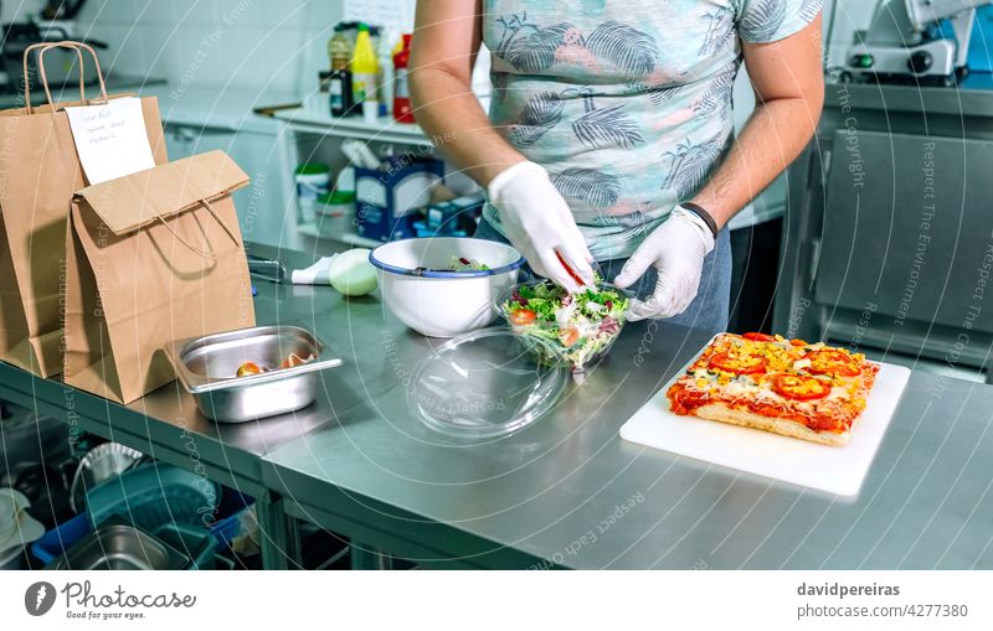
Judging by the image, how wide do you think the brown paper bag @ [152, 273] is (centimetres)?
26.7 centimetres.

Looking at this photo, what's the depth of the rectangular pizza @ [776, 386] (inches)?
63.5 inches.

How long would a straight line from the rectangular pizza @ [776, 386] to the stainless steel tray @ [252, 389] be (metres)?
0.633 metres.

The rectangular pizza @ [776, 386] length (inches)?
9.1 inches.

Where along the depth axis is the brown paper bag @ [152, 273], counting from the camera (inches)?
68.5 inches.

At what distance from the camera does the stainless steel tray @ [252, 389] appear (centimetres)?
164.5 centimetres.

